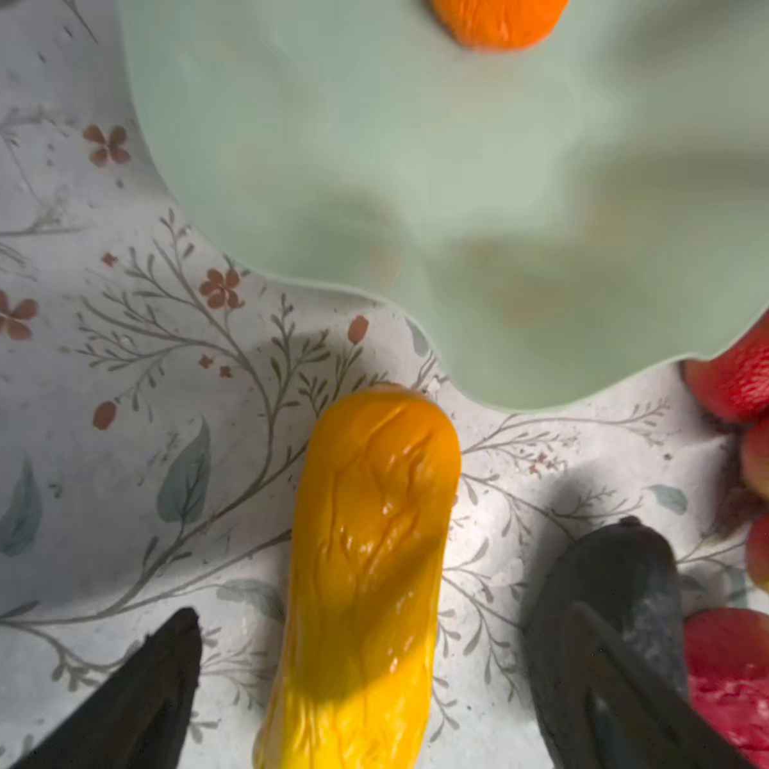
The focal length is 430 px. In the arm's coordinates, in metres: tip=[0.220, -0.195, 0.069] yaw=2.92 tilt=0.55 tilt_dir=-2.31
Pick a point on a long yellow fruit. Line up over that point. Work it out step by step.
Long yellow fruit: at (377, 487)
Spot straight below the gripper: (356, 596)
Gap right in the picture ≈ 0.006 m
Gap up in the picture ≈ 0.026 m
Picture right, in the arm's axes = (cos(yaw), sin(yaw)) = (cos(2.92), sin(2.92)) = (-0.976, 0.220)
Picture up, in the arm's axes = (-sin(yaw), cos(yaw)) = (-0.220, -0.976)
Move = gap right × picture right + gap up × picture up = 0.006 × (-0.976, 0.220) + 0.026 × (-0.220, -0.976) = (-0.012, -0.024) m
New position = tip + move = (0.220, -0.195) + (-0.012, -0.024) = (0.208, -0.219) m
Distance to move = √((-0.012)² + (-0.024)²) = 0.027 m
Already lined up (within 0.02 m)? 0.027 ≥ 0.02, so no
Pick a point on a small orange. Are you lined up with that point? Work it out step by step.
Small orange: at (489, 27)
Spot straight below the gripper: (356, 596)
Gap right in the picture ≈ 0.050 m
Gap up in the picture ≈ 0.161 m
Picture right, in the arm's axes = (cos(yaw), sin(yaw)) = (cos(2.92), sin(2.92)) = (-0.976, 0.220)
Picture up, in the arm's axes = (-sin(yaw), cos(yaw)) = (-0.220, -0.976)
Move = gap right × picture right + gap up × picture up = 0.050 × (-0.976, 0.220) + 0.161 × (-0.220, -0.976) = (-0.084, -0.146) m
New position = tip + move = (0.220, -0.195) + (-0.084, -0.146) = (0.136, -0.341) m
Distance to move = √((-0.084)² + (-0.146)²) = 0.168 m
Lined up (within 0.02 m)? 0.168 ≥ 0.02, so no
